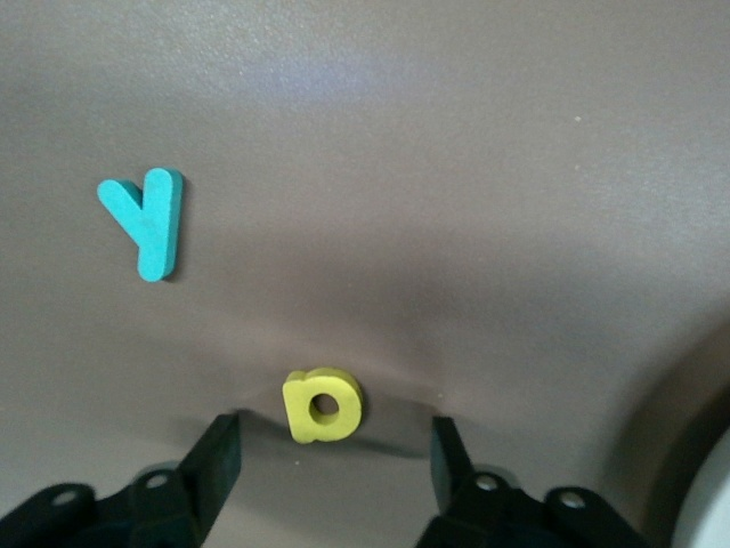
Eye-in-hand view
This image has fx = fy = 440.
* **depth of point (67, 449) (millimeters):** 160
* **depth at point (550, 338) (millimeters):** 147
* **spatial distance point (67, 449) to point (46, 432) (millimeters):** 10
